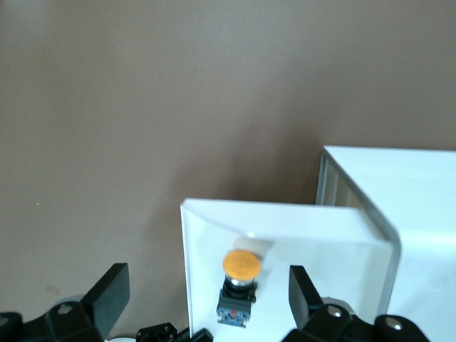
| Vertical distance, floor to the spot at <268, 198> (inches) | 0.0 |
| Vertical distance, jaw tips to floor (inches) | 12.8 |
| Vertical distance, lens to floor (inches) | 18.0 |
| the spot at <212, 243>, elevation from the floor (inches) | 8.6 |
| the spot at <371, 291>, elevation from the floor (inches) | 9.5 |
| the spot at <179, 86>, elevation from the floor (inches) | 0.0 |
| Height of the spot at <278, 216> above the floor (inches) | 9.5 |
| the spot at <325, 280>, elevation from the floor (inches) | 8.8 |
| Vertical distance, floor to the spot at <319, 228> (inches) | 10.1 |
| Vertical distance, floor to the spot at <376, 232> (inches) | 10.1 |
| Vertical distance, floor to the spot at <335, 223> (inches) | 9.8 |
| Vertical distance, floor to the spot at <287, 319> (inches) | 8.3 |
